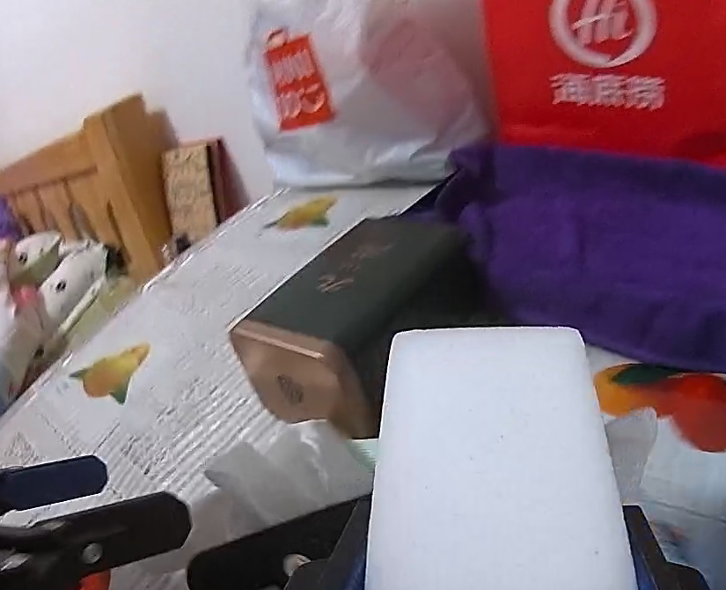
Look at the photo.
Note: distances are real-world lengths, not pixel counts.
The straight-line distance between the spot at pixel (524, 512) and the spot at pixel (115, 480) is 0.28 m.
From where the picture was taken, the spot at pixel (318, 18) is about 0.45 m away.
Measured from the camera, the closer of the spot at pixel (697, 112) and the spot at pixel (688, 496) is the spot at pixel (688, 496).
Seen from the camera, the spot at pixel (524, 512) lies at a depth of 0.10 m.
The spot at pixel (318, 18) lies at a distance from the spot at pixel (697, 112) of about 0.33 m.
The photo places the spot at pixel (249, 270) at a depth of 0.47 m.
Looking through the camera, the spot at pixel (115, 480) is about 0.29 m away.
